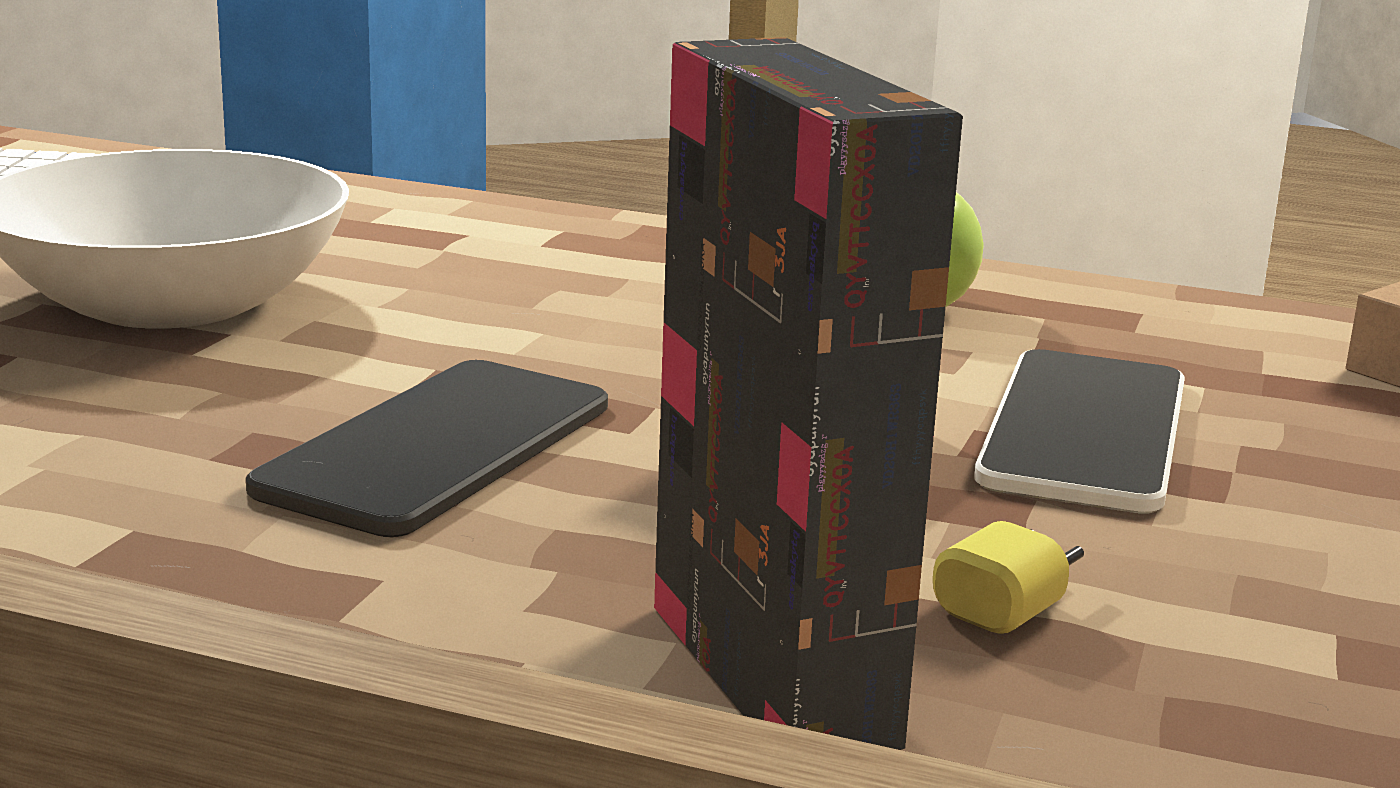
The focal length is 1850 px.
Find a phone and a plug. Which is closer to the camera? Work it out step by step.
Phone: pixel (1084, 432), depth ~ 75.0 cm
Plug: pixel (1002, 576), depth ~ 59.6 cm
Compare the depths: 59.6 < 75.0
Closer: plug
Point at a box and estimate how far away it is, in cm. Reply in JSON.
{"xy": [800, 378], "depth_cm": 48.9}
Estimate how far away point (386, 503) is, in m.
0.662
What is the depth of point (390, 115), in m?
2.180
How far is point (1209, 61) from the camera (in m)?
2.682
